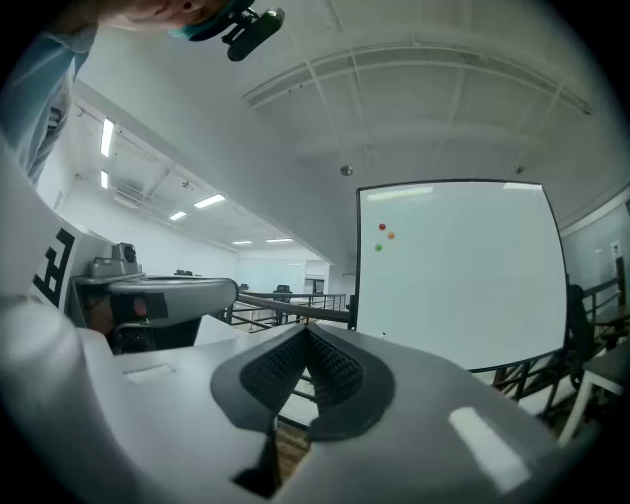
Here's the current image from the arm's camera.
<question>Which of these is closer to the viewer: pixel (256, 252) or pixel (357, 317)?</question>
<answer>pixel (357, 317)</answer>
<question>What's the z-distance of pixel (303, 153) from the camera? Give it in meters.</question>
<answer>around 2.49 m</answer>
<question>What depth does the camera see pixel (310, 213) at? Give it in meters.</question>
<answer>around 3.17 m</answer>
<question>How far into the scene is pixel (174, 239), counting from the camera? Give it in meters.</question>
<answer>around 3.76 m</answer>
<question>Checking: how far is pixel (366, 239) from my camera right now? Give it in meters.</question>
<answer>around 0.70 m</answer>
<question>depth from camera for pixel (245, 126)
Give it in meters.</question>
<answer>around 1.57 m</answer>
